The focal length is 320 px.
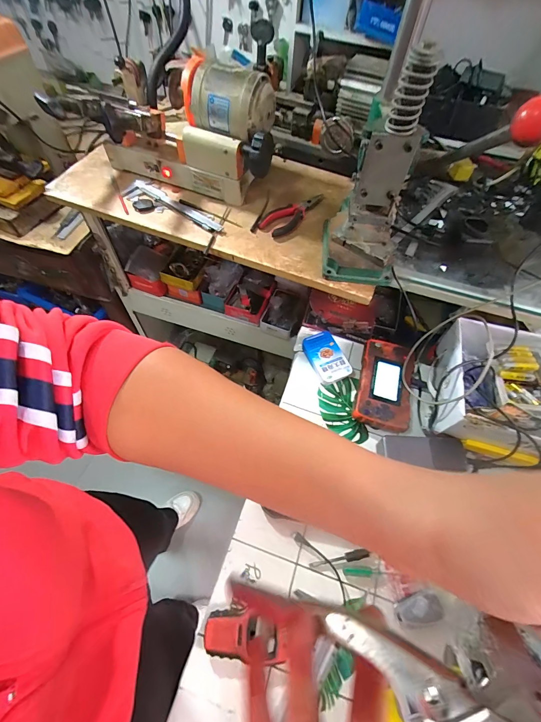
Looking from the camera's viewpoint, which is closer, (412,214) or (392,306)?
(412,214)

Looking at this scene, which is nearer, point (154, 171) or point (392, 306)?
point (154, 171)

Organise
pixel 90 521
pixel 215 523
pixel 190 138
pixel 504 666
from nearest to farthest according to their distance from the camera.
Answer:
1. pixel 504 666
2. pixel 90 521
3. pixel 190 138
4. pixel 215 523

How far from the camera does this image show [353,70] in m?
0.610

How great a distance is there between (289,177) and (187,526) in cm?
112.7

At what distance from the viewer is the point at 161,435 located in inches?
7.14

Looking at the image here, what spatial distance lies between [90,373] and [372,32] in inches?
35.36

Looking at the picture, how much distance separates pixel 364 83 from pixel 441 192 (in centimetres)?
25.3

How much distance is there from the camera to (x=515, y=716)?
0.108m

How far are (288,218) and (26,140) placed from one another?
2.032ft

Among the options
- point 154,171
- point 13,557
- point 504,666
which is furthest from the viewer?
point 154,171

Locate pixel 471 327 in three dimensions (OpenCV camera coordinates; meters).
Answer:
(0.365, -0.061, 0.588)

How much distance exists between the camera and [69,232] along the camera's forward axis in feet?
2.451

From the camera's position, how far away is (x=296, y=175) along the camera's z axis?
67.7cm

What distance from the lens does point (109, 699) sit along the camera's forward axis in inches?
9.98

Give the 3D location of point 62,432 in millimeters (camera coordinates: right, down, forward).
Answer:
(-115, 40, 179)

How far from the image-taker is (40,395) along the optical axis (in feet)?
0.534

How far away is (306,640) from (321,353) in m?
0.512

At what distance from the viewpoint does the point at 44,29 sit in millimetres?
915

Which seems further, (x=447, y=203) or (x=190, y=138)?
(x=447, y=203)

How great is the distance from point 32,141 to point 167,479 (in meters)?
1.000

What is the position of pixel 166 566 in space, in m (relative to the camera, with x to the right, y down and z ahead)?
(-0.351, 0.691, 1.090)

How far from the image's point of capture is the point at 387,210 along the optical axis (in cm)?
48.8
